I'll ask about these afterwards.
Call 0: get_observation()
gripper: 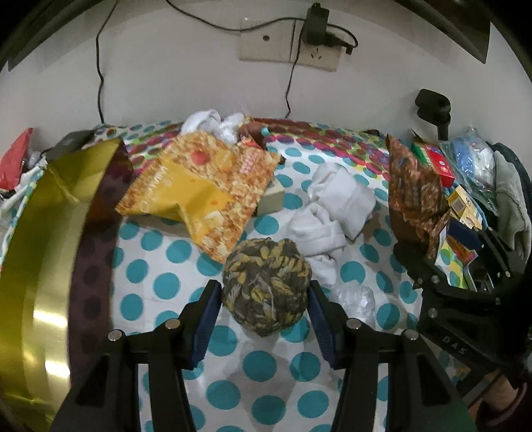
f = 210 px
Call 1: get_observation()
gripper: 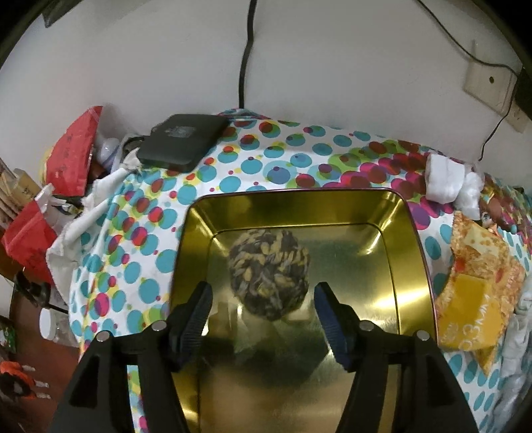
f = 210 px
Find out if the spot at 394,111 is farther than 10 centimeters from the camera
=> Yes.
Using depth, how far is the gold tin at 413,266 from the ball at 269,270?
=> 9.5 centimeters.
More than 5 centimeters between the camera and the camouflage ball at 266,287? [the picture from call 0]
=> Yes.
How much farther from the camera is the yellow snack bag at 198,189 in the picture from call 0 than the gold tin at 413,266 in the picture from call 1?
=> 6.2 centimeters.
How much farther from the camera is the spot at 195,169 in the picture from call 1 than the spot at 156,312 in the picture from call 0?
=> 9.0 centimeters.
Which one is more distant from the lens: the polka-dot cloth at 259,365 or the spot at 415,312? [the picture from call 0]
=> The spot at 415,312.
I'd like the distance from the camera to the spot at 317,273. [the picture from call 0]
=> 15.2 centimeters.
